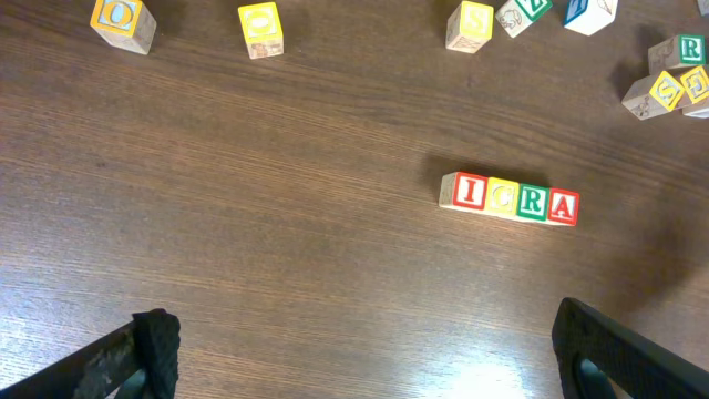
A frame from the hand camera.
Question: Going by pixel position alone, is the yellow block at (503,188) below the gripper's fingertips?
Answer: no

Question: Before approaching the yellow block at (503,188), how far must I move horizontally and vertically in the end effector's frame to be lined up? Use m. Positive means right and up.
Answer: [+0.131, -0.058]

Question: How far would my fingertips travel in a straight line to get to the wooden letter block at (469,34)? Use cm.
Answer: 30.4

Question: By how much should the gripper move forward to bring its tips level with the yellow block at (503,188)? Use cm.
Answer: 21.7

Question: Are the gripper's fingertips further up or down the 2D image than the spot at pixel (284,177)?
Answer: down

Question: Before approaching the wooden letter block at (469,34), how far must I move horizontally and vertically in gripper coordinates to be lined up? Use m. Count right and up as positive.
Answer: [+0.102, +0.064]

